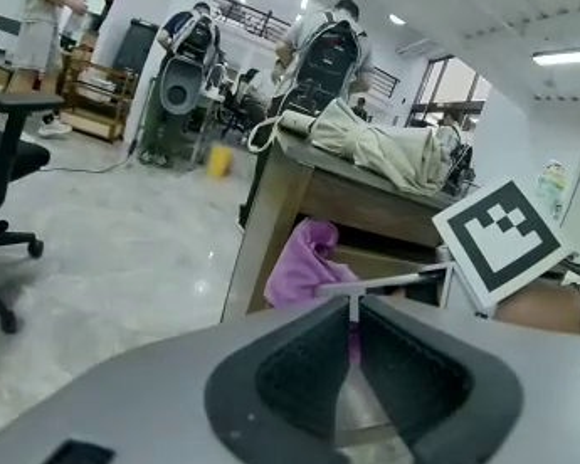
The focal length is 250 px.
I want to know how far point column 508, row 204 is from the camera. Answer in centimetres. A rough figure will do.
12 cm
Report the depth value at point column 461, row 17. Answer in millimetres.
1885 mm
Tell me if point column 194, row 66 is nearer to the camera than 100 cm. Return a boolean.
False
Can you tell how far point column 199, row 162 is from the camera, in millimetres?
2736 mm
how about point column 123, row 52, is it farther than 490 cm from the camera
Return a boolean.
False
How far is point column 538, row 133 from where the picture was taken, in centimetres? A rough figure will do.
263 cm
